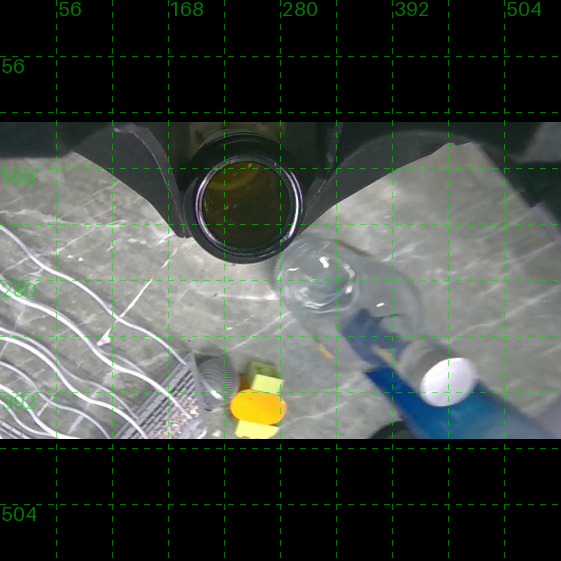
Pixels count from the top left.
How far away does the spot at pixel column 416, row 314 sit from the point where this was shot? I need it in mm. roughly 343 millimeters
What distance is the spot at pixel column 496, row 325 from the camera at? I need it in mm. roughly 568 millimeters
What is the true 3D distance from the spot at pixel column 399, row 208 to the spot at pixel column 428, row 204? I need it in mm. roughly 34 millimeters
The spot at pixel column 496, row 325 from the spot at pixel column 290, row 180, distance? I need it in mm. roughly 535 millimeters
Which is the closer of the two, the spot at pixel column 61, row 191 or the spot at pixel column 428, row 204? the spot at pixel column 61, row 191
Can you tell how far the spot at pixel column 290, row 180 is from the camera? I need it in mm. roughly 106 millimeters
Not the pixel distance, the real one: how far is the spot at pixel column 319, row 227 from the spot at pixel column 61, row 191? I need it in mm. roughly 265 millimeters
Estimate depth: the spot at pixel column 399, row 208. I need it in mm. roughly 493 millimeters
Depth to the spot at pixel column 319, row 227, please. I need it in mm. roughly 476 millimeters
